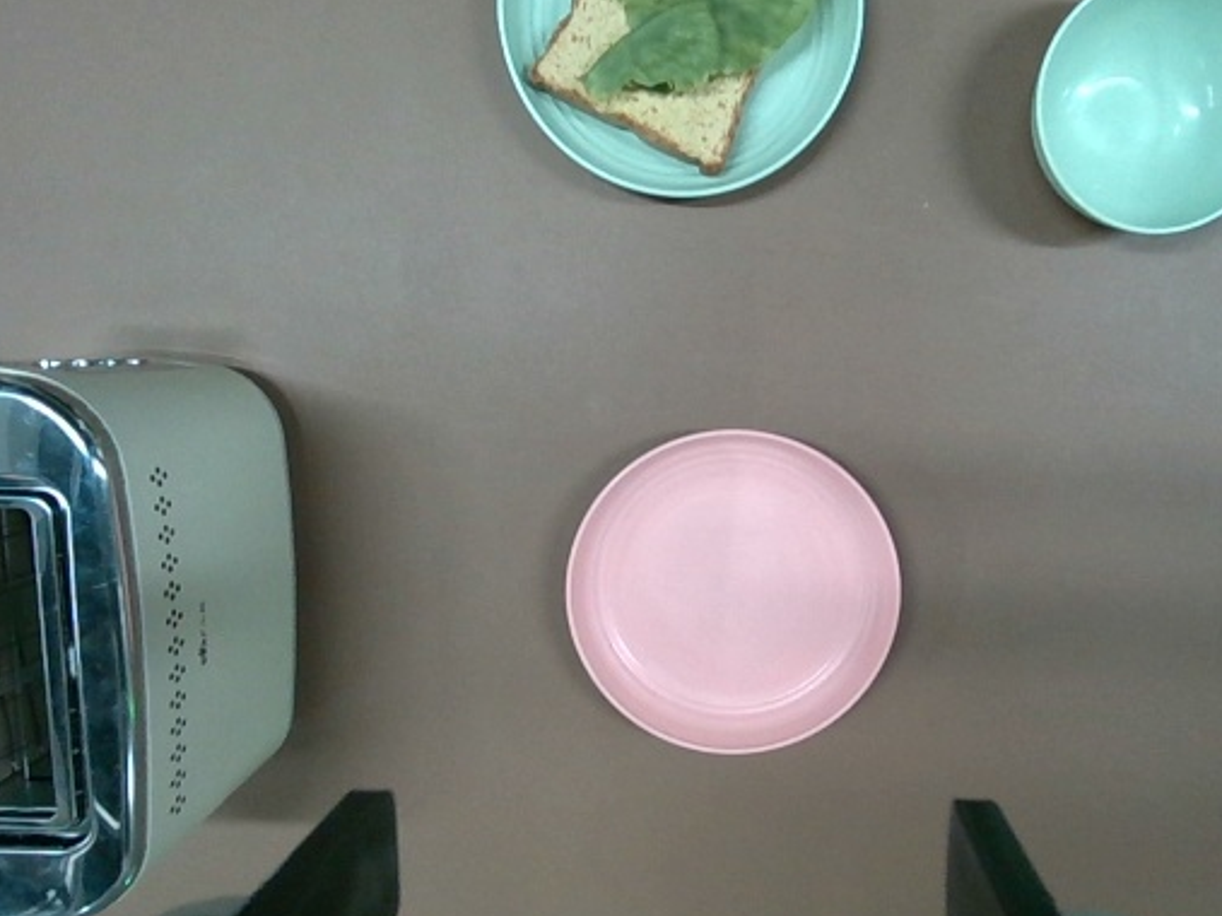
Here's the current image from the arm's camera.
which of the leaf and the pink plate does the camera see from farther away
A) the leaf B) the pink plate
B) the pink plate

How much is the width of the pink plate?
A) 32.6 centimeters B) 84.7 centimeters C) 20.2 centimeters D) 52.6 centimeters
C) 20.2 centimeters

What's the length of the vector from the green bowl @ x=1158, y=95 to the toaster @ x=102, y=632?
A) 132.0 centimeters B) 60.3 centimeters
B) 60.3 centimeters

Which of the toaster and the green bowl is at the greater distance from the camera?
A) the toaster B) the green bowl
B) the green bowl

